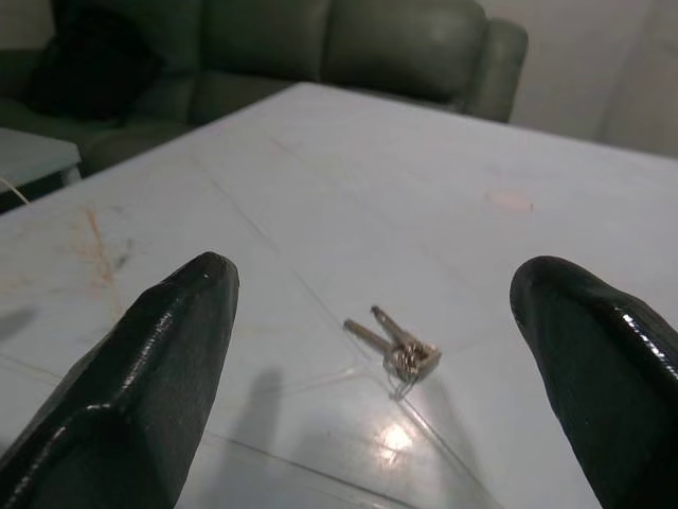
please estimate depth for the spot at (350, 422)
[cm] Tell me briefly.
The spot at (350, 422) has a depth from the camera of 20.5cm.
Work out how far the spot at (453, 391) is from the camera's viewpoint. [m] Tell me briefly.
In camera coordinates, the spot at (453, 391) has a depth of 0.228m.
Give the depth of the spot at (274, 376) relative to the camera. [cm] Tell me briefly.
The range from the camera to the spot at (274, 376) is 22.3cm.
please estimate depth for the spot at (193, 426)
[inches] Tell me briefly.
From where the picture was taken, the spot at (193, 426) is about 3.0in away.
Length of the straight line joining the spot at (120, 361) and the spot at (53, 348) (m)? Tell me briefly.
The segment joining the spot at (120, 361) and the spot at (53, 348) has a length of 0.201m.
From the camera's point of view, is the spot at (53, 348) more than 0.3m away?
Nope
